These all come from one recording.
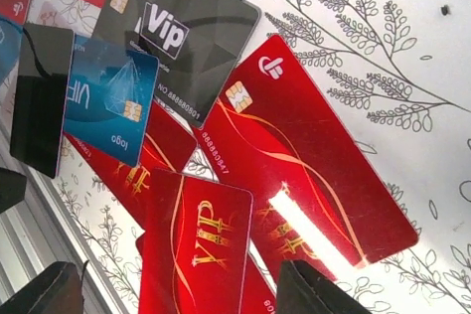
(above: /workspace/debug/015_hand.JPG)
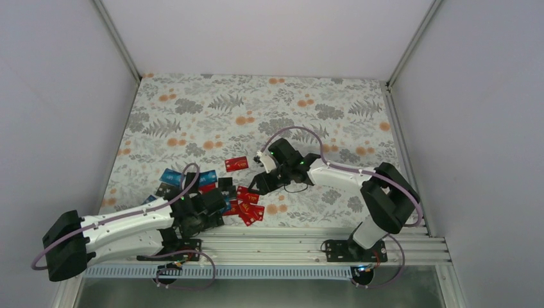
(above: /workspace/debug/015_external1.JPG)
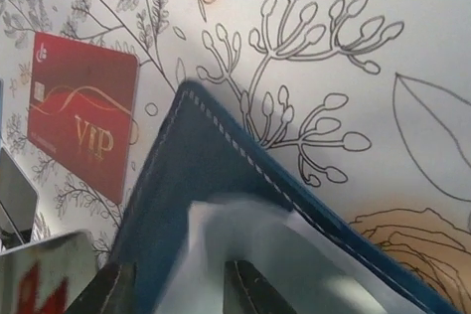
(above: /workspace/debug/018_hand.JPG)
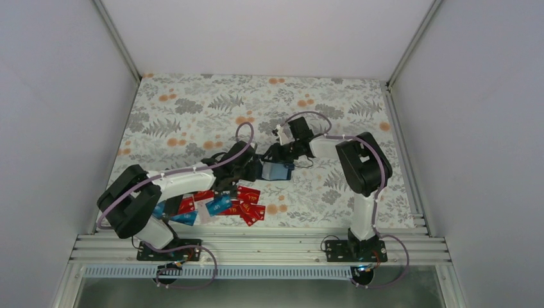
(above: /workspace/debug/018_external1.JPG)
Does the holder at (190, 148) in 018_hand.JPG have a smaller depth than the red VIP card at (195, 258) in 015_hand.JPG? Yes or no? yes
